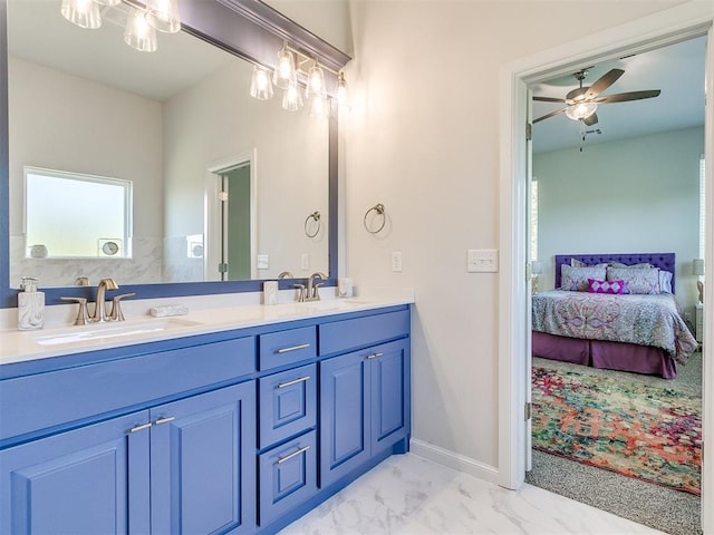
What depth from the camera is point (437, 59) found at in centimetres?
209

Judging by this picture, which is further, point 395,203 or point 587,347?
point 587,347

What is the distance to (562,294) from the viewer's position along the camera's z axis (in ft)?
14.6

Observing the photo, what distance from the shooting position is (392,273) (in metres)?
2.30

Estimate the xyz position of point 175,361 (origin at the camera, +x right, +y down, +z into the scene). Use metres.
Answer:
(-0.57, 0.30, 1.19)

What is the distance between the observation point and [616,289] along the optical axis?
4.72 meters

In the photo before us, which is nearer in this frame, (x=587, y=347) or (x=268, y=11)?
(x=268, y=11)

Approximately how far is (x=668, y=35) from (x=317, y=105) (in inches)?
67.2

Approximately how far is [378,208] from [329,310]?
2.83 feet

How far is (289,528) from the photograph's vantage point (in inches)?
61.3

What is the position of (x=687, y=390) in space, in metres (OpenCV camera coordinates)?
(2.74, 1.02, 3.14)

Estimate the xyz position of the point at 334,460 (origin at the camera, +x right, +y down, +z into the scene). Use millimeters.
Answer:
(-103, 870, 1705)

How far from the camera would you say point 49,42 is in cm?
143

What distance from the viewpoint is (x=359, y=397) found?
185 centimetres

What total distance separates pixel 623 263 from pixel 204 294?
5.72m

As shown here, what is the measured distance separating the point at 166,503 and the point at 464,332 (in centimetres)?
147

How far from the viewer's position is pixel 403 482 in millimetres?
1895

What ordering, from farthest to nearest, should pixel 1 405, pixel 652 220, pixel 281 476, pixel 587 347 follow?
pixel 652 220, pixel 587 347, pixel 281 476, pixel 1 405

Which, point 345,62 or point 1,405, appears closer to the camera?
point 1,405

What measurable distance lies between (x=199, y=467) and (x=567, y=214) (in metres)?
6.17

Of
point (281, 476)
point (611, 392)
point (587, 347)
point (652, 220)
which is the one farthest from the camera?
point (652, 220)

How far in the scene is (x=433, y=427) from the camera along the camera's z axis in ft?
6.93

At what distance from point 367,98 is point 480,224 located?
3.74 ft
